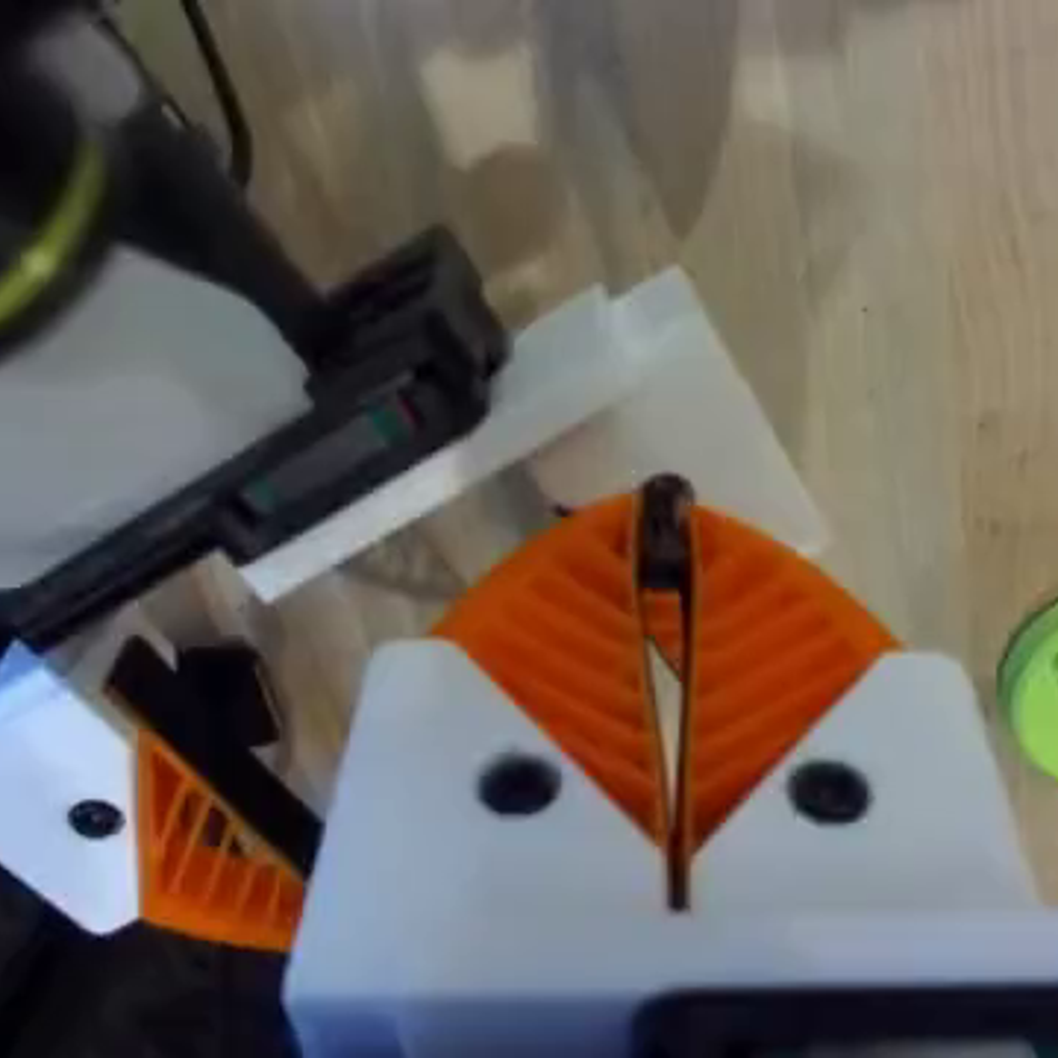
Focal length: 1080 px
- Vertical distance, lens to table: 34.4 cm
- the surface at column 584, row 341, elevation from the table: 17.7 cm
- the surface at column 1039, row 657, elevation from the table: 1.9 cm
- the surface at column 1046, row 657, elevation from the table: 2.0 cm
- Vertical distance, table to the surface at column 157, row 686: 16.4 cm
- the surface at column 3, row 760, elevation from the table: 18.2 cm
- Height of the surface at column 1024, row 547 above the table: 0.0 cm
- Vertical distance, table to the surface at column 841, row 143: 0.0 cm
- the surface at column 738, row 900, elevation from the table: 27.2 cm
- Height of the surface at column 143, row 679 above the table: 16.6 cm
